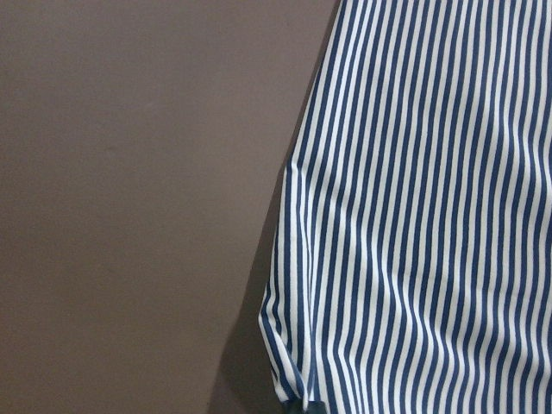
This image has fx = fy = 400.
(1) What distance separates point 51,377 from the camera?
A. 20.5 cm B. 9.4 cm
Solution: A
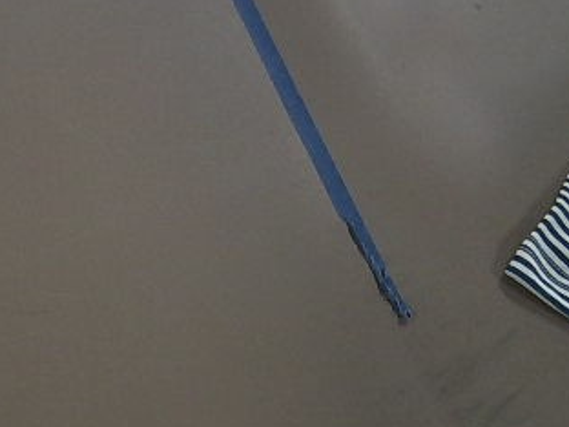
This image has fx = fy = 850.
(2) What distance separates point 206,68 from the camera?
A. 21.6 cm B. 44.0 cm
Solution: B
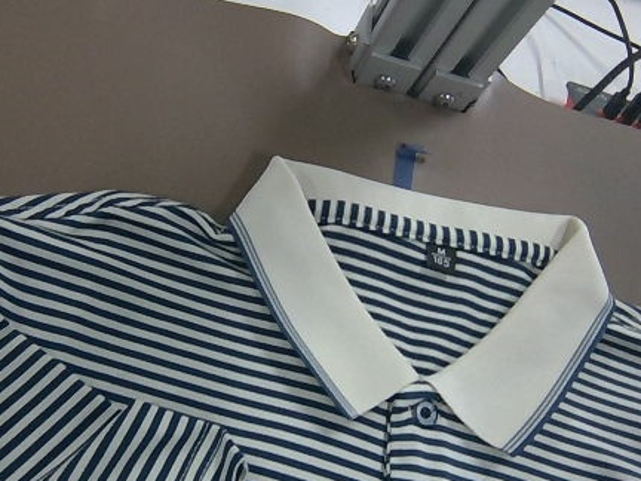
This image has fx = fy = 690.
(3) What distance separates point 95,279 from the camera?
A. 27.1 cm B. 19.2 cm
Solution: A
